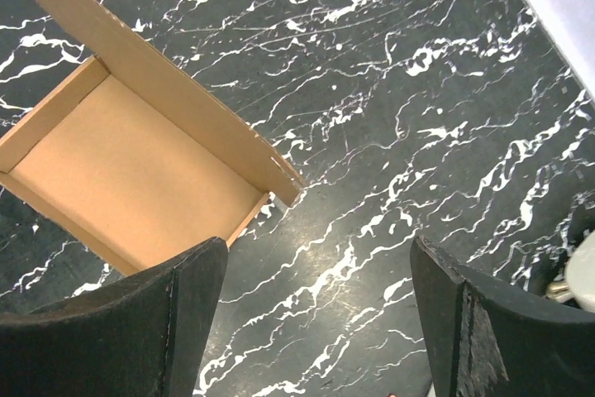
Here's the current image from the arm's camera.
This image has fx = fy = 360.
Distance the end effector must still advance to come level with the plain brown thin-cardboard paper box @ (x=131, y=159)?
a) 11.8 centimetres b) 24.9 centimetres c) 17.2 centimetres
c) 17.2 centimetres
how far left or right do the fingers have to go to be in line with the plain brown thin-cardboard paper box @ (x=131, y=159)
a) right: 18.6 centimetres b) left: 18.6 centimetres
b) left: 18.6 centimetres
